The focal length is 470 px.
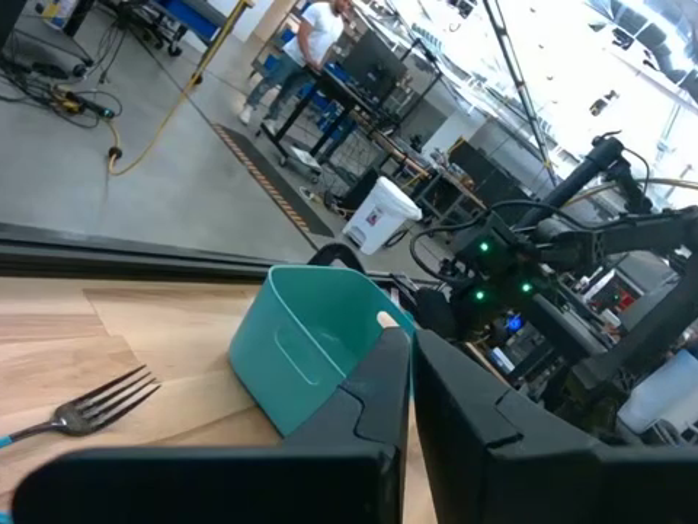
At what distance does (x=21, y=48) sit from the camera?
272.3 centimetres

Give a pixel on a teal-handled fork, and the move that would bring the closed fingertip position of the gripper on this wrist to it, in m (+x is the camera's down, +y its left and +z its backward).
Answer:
[58,419], offset (0.061, 0.164, -0.137)

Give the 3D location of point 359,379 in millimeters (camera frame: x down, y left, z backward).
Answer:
(19, -2, -78)

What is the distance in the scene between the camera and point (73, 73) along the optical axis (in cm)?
291.0

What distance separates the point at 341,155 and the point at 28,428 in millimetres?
4881

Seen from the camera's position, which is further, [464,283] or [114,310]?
[464,283]

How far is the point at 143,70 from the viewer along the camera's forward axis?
397.3 cm

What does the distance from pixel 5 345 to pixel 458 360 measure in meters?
0.273

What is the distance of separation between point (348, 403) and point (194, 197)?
2947 mm

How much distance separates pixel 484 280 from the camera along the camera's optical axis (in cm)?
63.5

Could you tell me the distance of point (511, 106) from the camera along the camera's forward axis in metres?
4.559

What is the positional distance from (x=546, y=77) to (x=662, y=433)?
4157mm

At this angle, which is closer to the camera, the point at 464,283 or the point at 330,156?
the point at 464,283

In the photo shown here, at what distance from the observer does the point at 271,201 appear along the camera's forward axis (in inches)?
144.97

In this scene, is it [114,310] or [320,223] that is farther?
[320,223]

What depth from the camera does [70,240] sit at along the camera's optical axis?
0.337m

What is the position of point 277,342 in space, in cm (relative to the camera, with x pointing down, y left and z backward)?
(5.8, 5.1, -34.0)

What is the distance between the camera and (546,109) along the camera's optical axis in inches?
175.56
